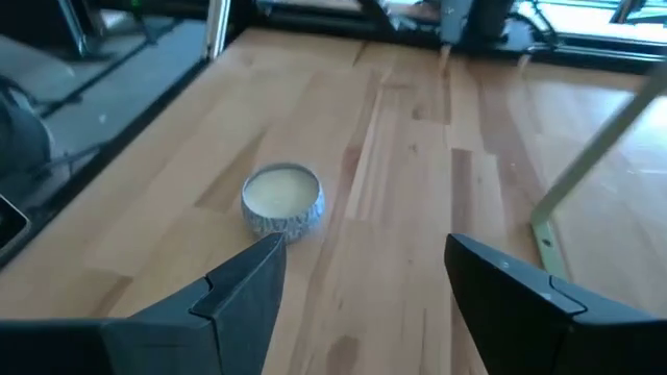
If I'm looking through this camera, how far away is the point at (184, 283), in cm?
23
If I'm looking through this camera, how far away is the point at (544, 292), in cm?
7
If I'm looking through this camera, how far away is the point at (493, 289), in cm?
8
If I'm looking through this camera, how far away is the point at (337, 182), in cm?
30
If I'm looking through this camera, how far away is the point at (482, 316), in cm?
8
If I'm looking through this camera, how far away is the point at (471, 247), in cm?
9
